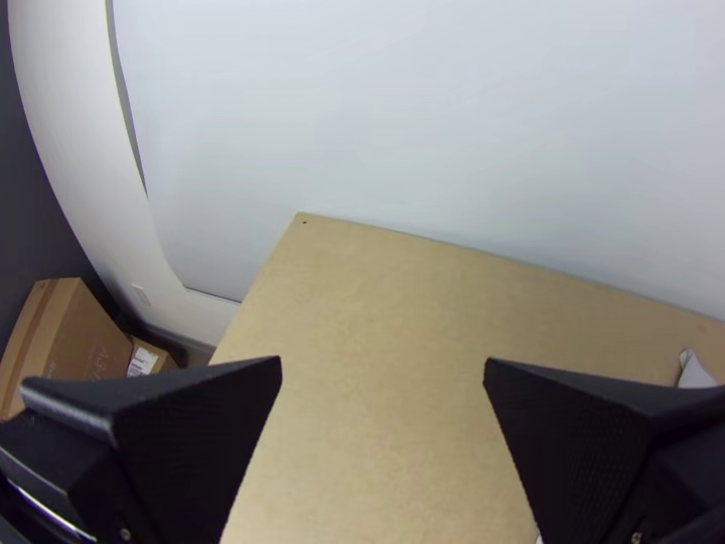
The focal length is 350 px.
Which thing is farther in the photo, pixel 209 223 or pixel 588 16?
pixel 209 223

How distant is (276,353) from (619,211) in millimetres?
589

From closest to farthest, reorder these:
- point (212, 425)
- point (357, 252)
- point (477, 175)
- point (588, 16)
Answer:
point (212, 425) → point (588, 16) → point (477, 175) → point (357, 252)

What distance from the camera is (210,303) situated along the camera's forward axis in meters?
0.978

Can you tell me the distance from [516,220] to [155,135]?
703mm

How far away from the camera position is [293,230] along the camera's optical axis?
23.52 inches

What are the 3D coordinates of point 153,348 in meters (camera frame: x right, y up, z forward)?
(-0.786, -0.280, 1.113)

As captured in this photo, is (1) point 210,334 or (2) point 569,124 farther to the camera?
(1) point 210,334

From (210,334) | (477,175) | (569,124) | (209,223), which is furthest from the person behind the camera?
(210,334)

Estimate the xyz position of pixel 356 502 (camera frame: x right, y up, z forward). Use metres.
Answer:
(-0.009, -0.245, 0.312)

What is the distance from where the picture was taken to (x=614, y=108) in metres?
0.359

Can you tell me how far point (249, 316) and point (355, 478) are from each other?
0.260 meters

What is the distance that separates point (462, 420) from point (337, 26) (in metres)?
0.535

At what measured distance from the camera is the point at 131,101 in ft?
1.694

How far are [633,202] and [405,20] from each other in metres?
0.465

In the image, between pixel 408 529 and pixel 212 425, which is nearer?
pixel 212 425

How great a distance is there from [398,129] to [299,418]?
416 mm

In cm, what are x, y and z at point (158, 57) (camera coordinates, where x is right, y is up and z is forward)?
(-36.2, 37.3, 44.4)

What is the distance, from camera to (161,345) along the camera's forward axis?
1.292 meters

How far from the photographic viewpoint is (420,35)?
374 millimetres

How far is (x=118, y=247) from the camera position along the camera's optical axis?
2.973 ft

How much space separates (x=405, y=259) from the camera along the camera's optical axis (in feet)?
1.849

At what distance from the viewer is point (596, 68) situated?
0.329m
